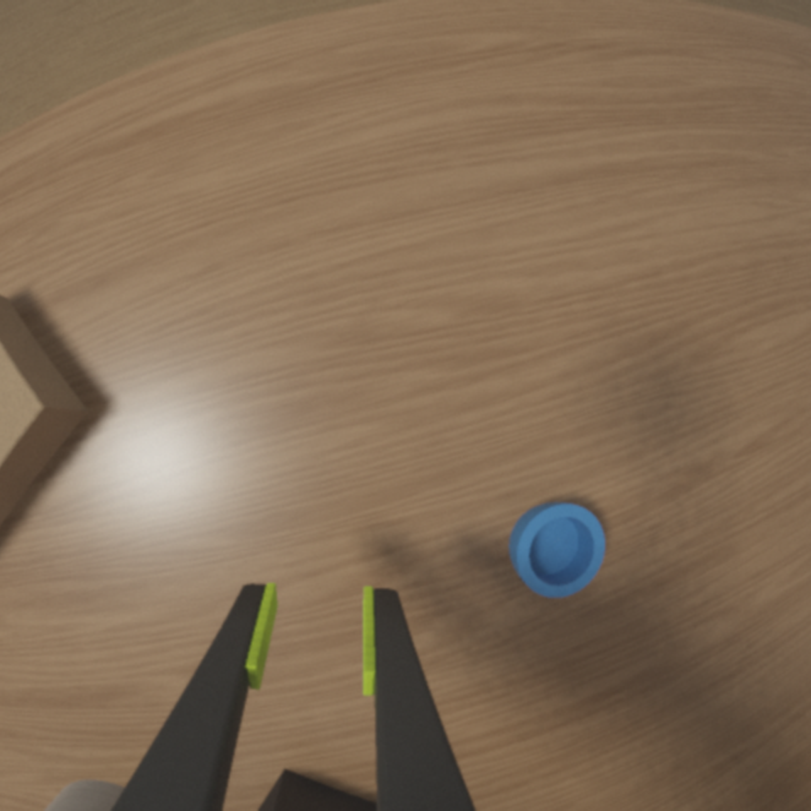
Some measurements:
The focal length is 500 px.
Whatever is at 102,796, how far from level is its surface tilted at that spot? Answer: 90 deg
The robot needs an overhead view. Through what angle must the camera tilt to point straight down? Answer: 5 deg
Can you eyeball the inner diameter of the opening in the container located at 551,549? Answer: 2.8 cm
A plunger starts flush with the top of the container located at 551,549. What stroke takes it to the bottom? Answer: 1.4 cm
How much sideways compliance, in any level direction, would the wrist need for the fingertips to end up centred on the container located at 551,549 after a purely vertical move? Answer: 9.0 cm
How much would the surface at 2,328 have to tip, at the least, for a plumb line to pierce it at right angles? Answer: 89 deg
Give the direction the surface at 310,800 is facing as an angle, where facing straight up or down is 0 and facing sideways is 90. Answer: 90 deg
